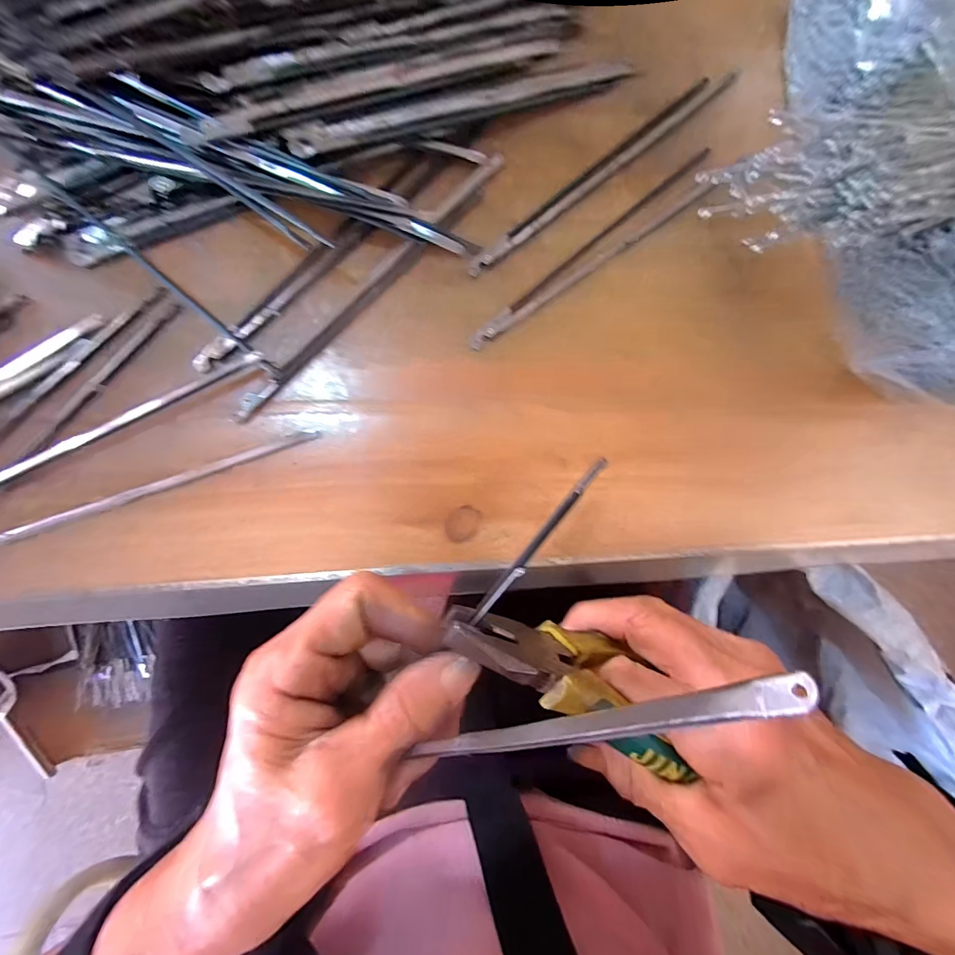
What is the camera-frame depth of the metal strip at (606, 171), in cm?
22.3
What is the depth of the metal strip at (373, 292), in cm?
21.1
